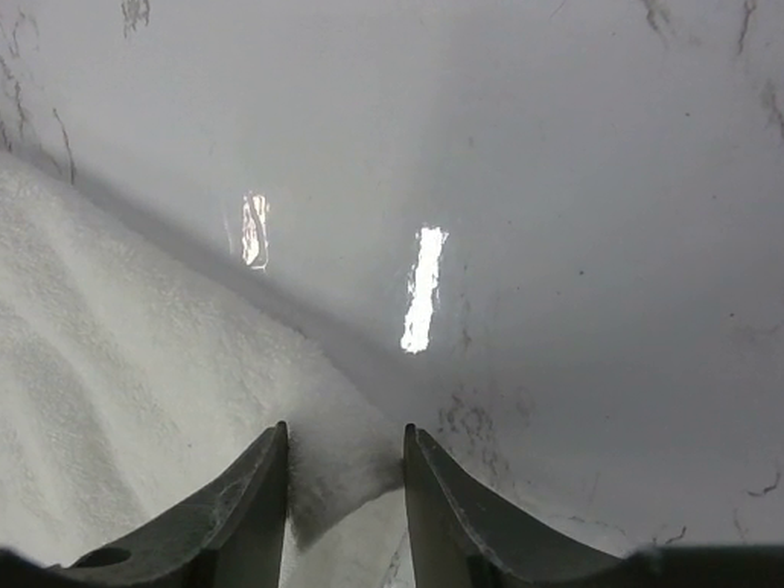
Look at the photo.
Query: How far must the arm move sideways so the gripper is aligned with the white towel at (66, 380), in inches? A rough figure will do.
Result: left 4
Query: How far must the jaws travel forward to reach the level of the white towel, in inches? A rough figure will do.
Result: 2
